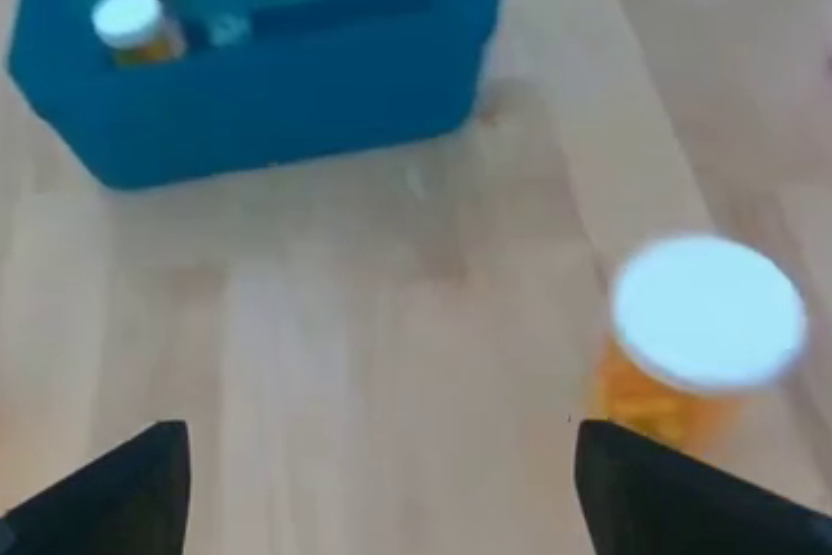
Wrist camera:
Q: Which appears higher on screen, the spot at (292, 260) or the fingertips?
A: the spot at (292, 260)
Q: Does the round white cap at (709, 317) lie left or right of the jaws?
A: right
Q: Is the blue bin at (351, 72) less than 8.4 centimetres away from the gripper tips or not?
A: no
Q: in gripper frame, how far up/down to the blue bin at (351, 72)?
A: 5.1 centimetres up
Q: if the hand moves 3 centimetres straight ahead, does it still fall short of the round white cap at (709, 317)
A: yes
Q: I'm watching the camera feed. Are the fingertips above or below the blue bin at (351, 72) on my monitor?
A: below
